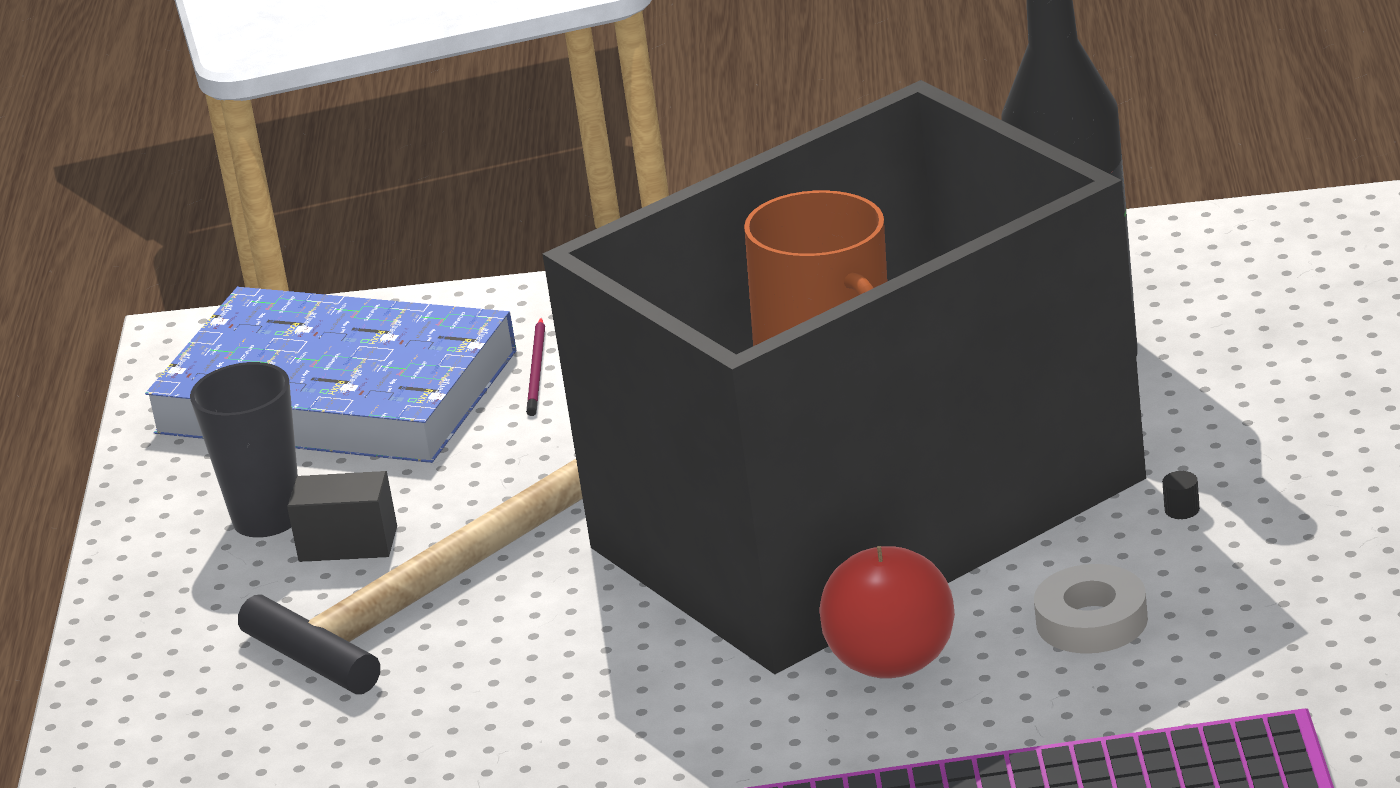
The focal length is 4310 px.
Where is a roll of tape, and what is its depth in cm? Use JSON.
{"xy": [1091, 624], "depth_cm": 260.9}
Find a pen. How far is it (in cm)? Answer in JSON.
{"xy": [535, 368], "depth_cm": 297.1}
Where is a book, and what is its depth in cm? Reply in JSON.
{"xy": [349, 368], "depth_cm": 295.1}
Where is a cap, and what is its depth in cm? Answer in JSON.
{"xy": [1181, 495], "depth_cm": 271.8}
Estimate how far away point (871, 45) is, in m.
4.917
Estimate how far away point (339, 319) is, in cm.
301.0
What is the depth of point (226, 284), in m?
4.627
